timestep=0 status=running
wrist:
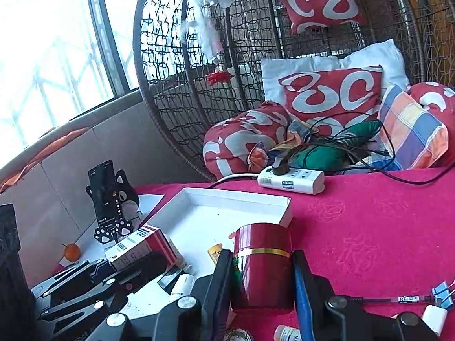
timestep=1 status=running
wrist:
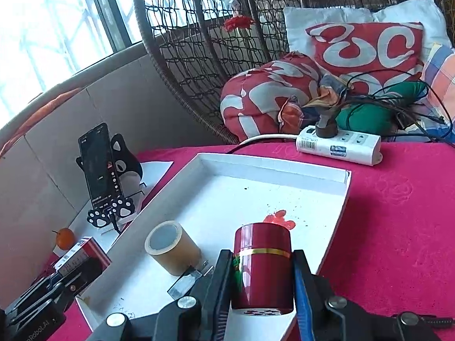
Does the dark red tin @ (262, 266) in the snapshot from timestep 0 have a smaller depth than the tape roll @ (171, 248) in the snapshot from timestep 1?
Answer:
yep
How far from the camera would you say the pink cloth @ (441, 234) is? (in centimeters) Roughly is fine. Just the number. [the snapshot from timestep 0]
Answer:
27
